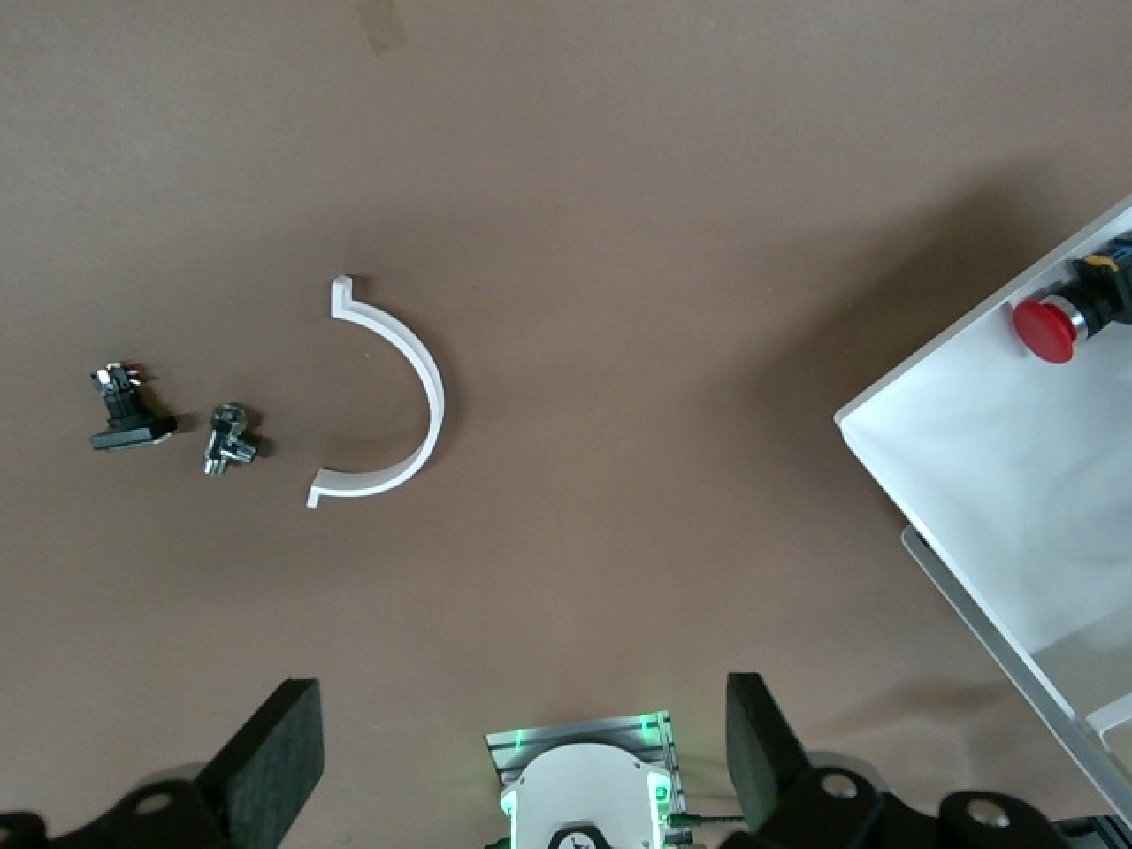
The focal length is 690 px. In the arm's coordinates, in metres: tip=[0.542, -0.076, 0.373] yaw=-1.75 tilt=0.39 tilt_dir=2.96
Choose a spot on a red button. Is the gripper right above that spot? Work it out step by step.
Red button: at (1047, 331)
Spot straight below the gripper: (555, 280)
Gap right in the image ≈ 0.282 m
Gap up in the image ≈ -0.001 m
Image right, in the arm's axes = (cos(yaw), sin(yaw)) = (cos(-1.75), sin(-1.75)) = (-0.178, -0.984)
Image up, in the arm's axes = (-sin(yaw), cos(yaw)) = (0.984, -0.178)
Move = gap right × image right + gap up × image up = 0.282 × (-0.178, -0.984) + (-0.001) × (0.984, -0.178) = (-0.051, -0.277) m
Goal = tip + move = (0.542, -0.076) + (-0.051, -0.277) = (0.491, -0.353) m
Length of the move = √((-0.051)² + (-0.277)²) = 0.282 m
Lined up (within 0.02 m)? 0.282 ≥ 0.02, so no
